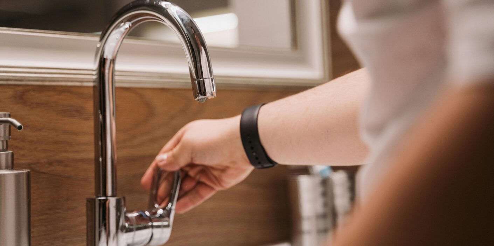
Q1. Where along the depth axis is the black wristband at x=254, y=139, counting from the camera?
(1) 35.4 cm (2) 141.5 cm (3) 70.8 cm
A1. 3

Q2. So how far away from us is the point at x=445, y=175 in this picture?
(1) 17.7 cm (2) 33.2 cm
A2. 2

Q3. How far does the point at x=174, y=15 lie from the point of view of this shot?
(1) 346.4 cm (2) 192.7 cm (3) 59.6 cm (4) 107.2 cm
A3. 3

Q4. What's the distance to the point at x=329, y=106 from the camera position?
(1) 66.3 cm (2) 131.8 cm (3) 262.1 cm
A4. 1

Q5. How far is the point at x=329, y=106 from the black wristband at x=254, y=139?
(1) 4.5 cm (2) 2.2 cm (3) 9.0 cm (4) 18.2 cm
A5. 3

